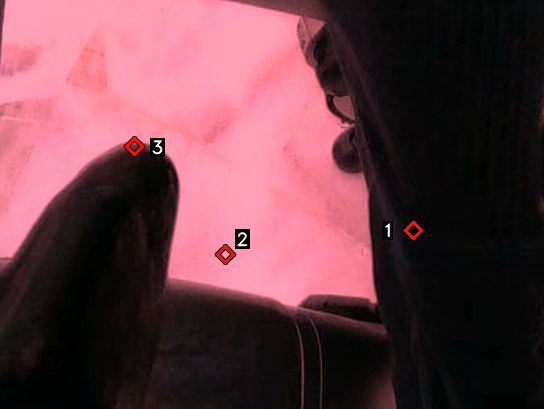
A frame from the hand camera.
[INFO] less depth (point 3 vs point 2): point 3
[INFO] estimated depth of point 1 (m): 0.070
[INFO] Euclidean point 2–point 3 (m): 0.751
